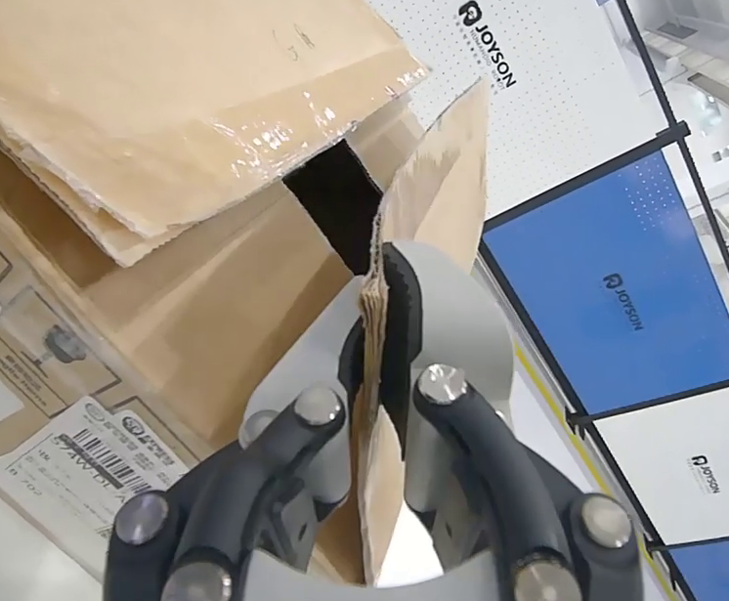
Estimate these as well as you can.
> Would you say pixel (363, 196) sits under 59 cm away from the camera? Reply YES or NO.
YES
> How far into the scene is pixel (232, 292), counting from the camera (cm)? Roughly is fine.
17
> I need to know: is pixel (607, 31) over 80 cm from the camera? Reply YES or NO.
YES
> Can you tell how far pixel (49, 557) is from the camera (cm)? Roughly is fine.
24
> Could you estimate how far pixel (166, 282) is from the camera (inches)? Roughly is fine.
6
